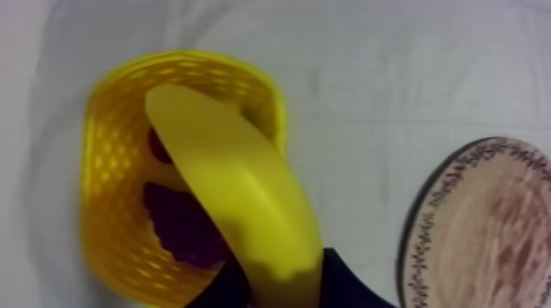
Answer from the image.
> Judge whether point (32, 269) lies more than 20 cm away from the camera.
Yes
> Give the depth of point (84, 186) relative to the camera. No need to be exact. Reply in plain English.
Its depth is about 26 cm.
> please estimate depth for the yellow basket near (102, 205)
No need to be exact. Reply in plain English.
That's 28 cm.
